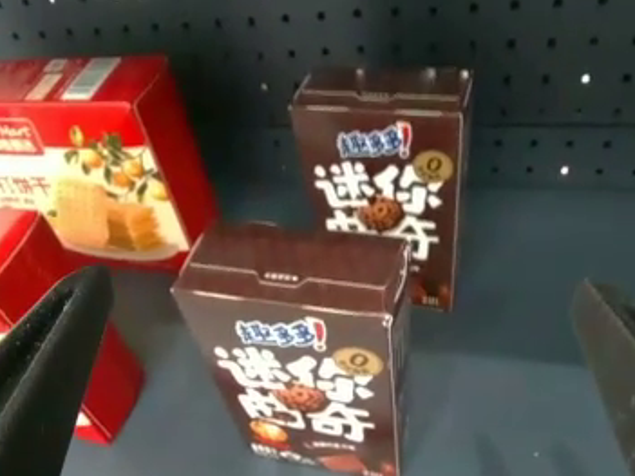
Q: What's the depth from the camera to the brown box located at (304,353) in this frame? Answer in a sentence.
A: From the viewpoint of this photo, the brown box located at (304,353) is 245 millimeters away.
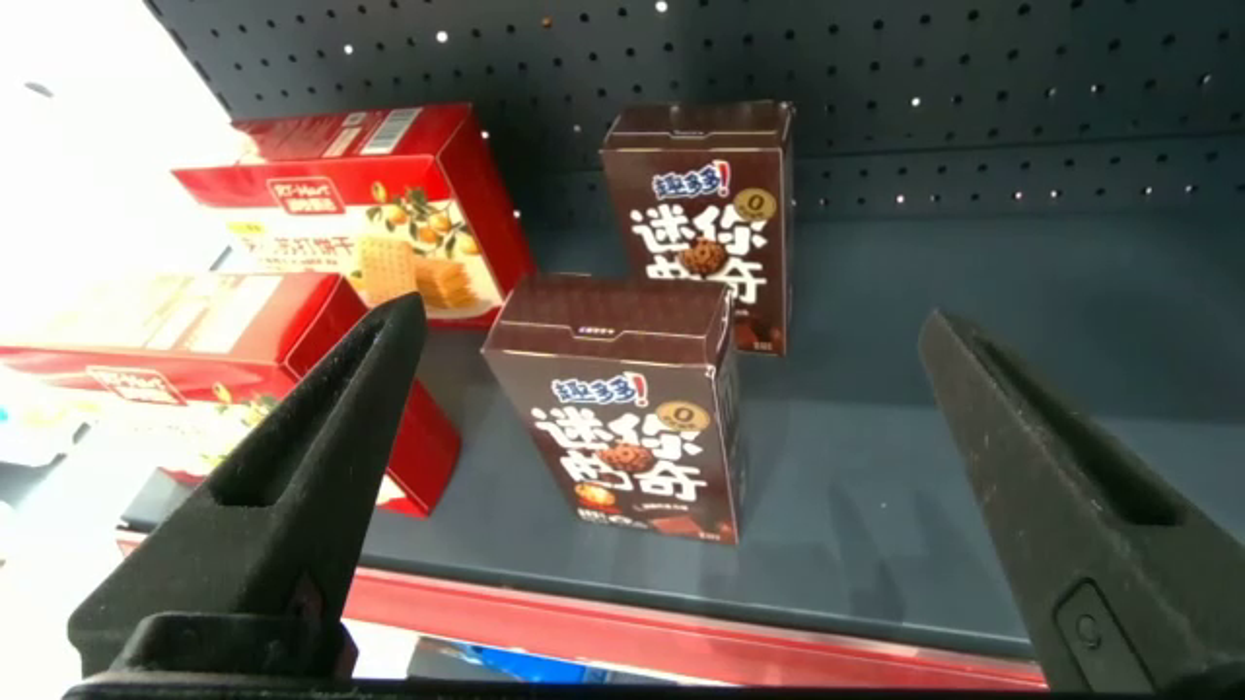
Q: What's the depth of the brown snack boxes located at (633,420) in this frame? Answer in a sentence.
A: From the viewpoint of this photo, the brown snack boxes located at (633,420) is 253 millimeters away.
